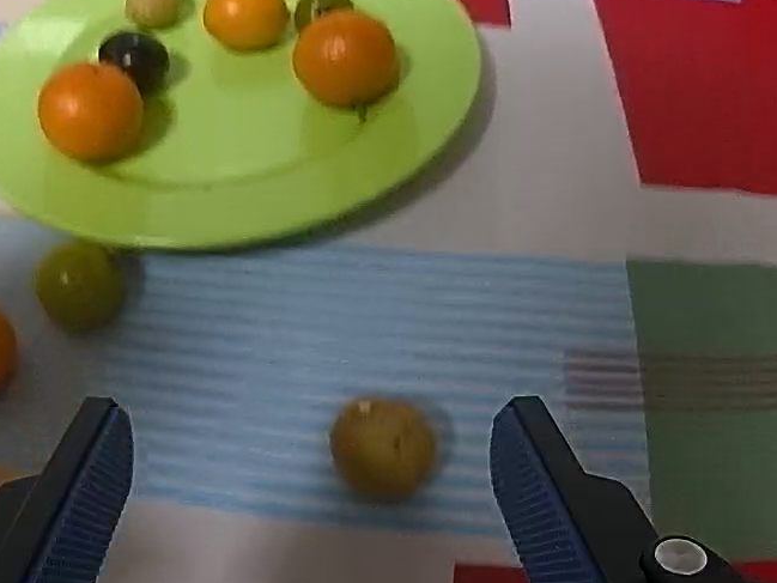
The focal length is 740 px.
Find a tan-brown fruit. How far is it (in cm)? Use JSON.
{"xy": [384, 447], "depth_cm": 17.5}
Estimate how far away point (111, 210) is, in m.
0.25
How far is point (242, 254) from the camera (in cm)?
24.9
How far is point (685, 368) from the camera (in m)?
0.21
